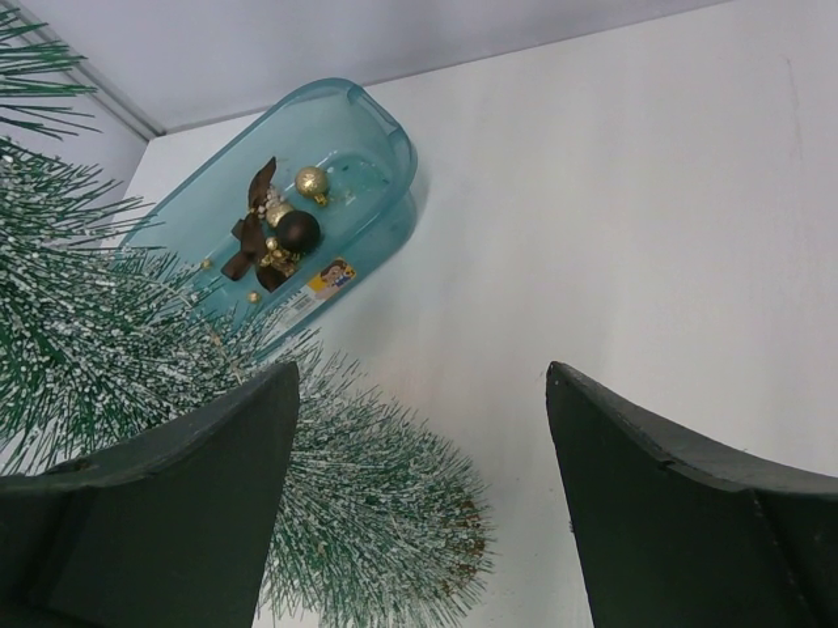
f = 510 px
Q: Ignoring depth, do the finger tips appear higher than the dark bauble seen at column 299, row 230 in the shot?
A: no
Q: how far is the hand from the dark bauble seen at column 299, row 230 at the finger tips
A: 16.9 in
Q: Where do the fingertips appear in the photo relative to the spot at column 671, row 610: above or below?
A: above
